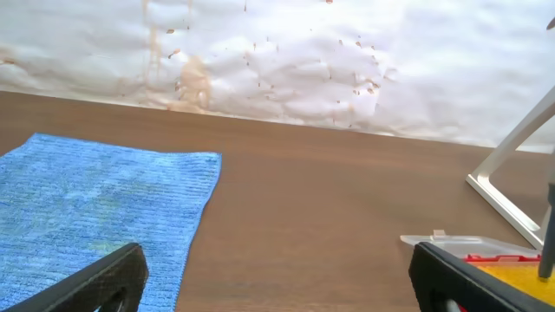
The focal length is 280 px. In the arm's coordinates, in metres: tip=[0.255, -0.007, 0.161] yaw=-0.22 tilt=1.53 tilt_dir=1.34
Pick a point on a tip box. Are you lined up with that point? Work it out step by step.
Tip box: pixel (499, 259)
Where the gripper would land if lowered vertically: below the image
Offset right in the image ≈ 0.228 m
Offset up in the image ≈ 0.133 m
Image right, in the arm's axes = (cos(yaw), sin(yaw)) = (cos(-0.22), sin(-0.22)) = (0.976, -0.218)
Image up, in the arm's axes = (-sin(yaw), cos(yaw)) = (0.218, 0.976)
Move = offset right · image right + offset up · image up = 0.228 · (0.976, -0.218) + 0.133 · (0.218, 0.976) = (0.252, 0.080) m
Goal = tip + move = (0.255, -0.007) + (0.252, 0.080) = (0.507, 0.073) m
Length of the move = √(0.252² + 0.080²) = 0.264 m
Lined up (within 0.02 m)? 0.264 ≥ 0.02, so no
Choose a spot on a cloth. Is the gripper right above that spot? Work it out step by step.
Cloth: pixel (78, 208)
Where the gripper would land if lowered vertically: below the image
Offset right in the image ≈ -0.213 m
Offset up in the image ≈ 0.173 m
Image right, in the arm's axes = (cos(yaw), sin(yaw)) = (cos(-0.22), sin(-0.22)) = (0.976, -0.218)
Image up, in the arm's axes = (-sin(yaw), cos(yaw)) = (0.218, 0.976)
Move = offset right · image right + offset up · image up = -0.213 · (0.976, -0.218) + 0.173 · (0.218, 0.976) = (-0.170, 0.215) m
Goal = tip + move = (0.255, -0.007) + (-0.170, 0.215) = (0.085, 0.208) m
Length of the move = √((-0.170)² + 0.215²) = 0.274 m
Lined up (within 0.02 m)? 0.274 ≥ 0.02, so no
